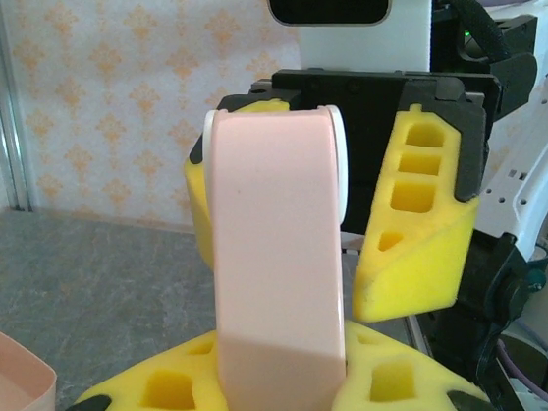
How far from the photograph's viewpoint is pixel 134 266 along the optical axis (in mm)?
572

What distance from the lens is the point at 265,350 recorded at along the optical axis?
0.220 feet

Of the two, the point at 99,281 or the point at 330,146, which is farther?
the point at 99,281

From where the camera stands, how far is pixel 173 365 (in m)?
0.073

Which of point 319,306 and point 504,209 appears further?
point 504,209

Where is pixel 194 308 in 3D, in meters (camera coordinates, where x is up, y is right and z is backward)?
(-0.129, -0.099, -0.487)

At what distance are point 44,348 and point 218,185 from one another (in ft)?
1.438

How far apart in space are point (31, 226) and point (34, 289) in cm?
21.7

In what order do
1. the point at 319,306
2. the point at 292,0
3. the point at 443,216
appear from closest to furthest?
the point at 319,306 → the point at 443,216 → the point at 292,0

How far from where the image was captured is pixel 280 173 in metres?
0.068

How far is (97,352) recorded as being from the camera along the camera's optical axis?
1.337 ft

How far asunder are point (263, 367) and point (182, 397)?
15mm

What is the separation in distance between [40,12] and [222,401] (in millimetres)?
814

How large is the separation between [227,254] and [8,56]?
0.838 m

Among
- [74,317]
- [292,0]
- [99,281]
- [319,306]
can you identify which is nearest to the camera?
[319,306]

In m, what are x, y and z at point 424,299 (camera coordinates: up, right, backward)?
(-0.024, 0.039, -0.100)

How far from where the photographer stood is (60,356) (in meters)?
0.399

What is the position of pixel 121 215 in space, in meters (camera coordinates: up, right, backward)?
(-0.021, -0.312, -0.798)

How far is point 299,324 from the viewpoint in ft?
0.220

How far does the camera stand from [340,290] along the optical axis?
6.7 cm

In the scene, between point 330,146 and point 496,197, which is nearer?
point 330,146

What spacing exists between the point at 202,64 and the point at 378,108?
583mm

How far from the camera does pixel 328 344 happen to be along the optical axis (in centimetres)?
6.7
